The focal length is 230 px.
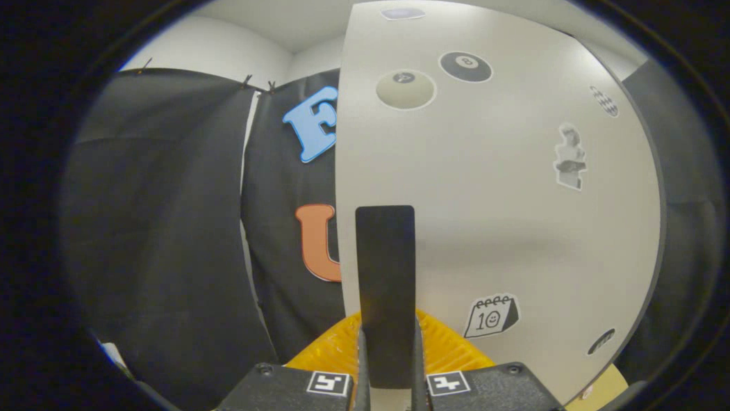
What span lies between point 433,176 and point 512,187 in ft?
0.201

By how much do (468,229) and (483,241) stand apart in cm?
1.6

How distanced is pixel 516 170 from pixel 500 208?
0.123 ft

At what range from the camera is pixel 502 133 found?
0.146 metres

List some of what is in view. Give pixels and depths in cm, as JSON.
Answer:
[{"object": "shoe cabinet door", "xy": [513, 202], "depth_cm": 14.1}]

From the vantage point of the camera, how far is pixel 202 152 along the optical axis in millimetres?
803

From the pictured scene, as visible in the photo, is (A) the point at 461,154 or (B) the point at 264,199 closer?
(A) the point at 461,154

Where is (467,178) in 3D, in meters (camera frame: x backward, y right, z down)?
(-0.150, 0.072, -0.024)

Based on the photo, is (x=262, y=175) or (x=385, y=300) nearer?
(x=385, y=300)

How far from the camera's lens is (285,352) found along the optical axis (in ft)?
2.849

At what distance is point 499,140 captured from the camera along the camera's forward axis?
0.480 feet

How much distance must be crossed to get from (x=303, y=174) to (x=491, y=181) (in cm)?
80.8

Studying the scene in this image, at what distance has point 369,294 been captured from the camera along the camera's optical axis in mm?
115

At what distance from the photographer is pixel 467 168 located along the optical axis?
0.492 feet

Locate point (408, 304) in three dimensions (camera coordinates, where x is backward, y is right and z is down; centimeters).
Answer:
(-11.3, 2.4, 6.2)

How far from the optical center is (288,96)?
0.934 m

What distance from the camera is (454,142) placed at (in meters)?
0.153
